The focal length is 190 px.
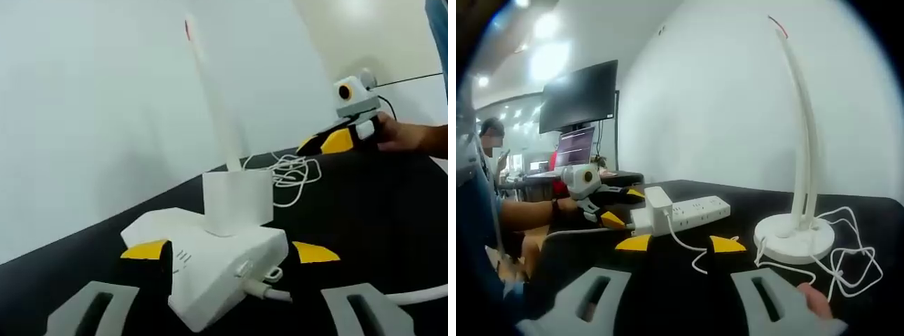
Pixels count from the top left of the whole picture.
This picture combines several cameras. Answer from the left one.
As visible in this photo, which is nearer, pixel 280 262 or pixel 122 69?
pixel 280 262

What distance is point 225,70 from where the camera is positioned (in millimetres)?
773

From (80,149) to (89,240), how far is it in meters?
0.258

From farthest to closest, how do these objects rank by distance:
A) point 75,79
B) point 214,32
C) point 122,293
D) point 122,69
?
point 214,32 > point 122,69 > point 75,79 > point 122,293

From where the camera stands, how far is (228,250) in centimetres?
11.9

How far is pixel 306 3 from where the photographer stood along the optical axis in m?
0.475

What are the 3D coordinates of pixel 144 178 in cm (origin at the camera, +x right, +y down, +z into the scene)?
(-24.6, 3.5, 56.4)

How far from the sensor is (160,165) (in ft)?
2.001

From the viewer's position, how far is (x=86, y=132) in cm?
43.4

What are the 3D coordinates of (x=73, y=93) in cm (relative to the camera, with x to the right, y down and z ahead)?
(-44.0, -20.3, 40.0)

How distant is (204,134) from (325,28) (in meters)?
0.634

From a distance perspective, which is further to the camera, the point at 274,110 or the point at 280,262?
the point at 274,110

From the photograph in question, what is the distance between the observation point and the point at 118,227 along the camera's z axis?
34.3cm

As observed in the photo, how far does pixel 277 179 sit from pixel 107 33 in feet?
2.383

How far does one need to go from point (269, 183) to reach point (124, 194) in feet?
1.571

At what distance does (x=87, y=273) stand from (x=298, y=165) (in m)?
0.428

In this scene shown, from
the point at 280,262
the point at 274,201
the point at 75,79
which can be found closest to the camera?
the point at 280,262

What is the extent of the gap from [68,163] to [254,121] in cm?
68.8

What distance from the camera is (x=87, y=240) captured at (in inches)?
11.84

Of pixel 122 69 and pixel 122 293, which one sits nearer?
pixel 122 293

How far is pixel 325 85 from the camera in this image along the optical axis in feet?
1.840

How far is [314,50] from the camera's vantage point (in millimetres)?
537

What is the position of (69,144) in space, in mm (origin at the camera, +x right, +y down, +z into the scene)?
(-418, -55, 395)
